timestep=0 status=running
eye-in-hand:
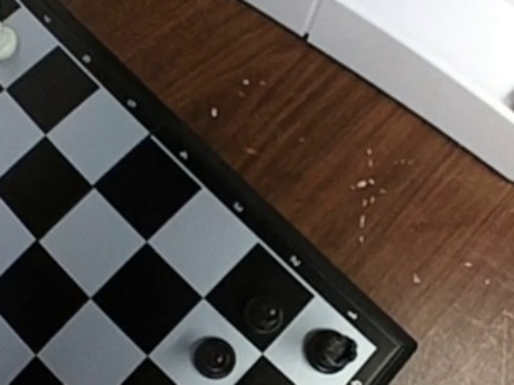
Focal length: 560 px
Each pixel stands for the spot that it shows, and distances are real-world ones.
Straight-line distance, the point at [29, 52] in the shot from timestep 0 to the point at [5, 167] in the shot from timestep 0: 55 mm.
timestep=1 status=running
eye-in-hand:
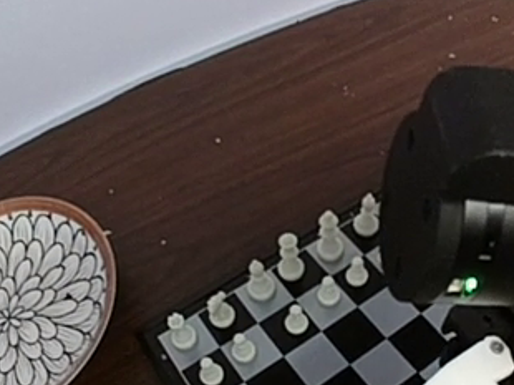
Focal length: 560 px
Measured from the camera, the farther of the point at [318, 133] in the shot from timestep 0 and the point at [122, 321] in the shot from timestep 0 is the point at [318, 133] in the shot from timestep 0.
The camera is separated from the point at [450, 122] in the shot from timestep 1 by 135 mm.
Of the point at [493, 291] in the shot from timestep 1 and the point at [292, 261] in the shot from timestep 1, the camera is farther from the point at [292, 261] in the shot from timestep 1.
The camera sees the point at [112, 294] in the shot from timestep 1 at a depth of 387 mm.
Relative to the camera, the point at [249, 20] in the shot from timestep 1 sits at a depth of 664 mm.
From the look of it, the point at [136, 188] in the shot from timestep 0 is 225 mm from the camera.
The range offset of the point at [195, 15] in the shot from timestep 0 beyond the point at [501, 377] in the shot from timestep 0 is 38 mm.
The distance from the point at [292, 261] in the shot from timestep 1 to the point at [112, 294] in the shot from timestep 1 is 133 mm.
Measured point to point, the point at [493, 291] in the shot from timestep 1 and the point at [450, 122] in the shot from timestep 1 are 49 mm apart.
